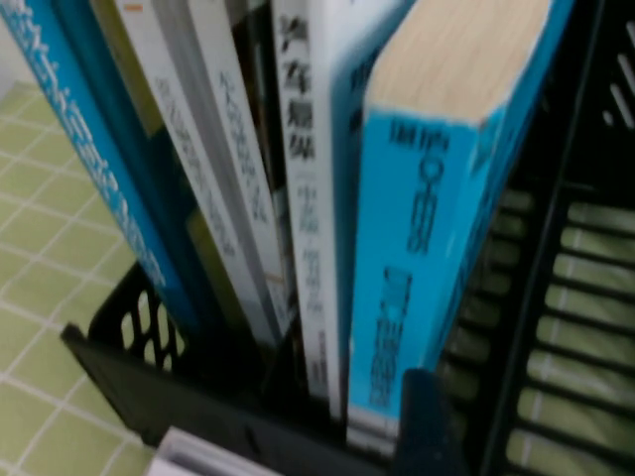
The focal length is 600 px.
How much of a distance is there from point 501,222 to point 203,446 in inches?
8.87

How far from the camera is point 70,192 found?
17.68 inches

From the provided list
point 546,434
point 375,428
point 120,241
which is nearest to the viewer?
point 375,428

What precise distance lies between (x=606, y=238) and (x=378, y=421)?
23.6 cm

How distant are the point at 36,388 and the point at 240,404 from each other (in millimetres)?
177

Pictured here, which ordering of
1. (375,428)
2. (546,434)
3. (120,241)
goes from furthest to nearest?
(120,241), (546,434), (375,428)

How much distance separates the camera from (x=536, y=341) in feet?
1.07

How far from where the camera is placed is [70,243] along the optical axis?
41.6 cm

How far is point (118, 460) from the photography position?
313 mm

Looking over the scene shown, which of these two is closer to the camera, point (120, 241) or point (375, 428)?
point (375, 428)

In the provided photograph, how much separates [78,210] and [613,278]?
35.4cm

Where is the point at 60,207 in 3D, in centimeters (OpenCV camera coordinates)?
(-18.2, -2.7, 44.1)

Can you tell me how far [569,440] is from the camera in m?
0.29

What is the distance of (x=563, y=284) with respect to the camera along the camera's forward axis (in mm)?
348

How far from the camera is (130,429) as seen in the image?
1.042 feet

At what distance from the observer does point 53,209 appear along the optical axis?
0.44 metres

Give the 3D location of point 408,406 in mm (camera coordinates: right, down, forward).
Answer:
(16, 26, 96)

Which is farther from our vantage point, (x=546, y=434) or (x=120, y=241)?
(x=120, y=241)

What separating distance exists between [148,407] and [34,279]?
6.81 inches

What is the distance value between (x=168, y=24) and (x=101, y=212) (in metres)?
0.30

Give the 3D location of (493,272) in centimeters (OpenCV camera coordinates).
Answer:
(10.9, 1.6, 35.8)

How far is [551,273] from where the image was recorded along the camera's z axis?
1.159 ft
